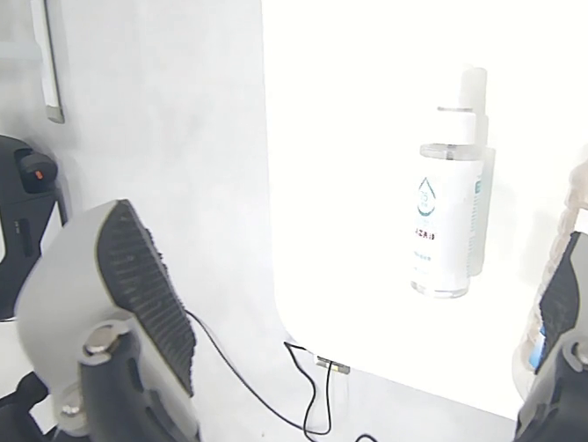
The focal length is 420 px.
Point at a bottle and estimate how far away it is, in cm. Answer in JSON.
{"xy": [451, 164], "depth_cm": 24.6}
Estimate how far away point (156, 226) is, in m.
1.396
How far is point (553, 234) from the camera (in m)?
0.261
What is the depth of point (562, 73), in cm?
23.7
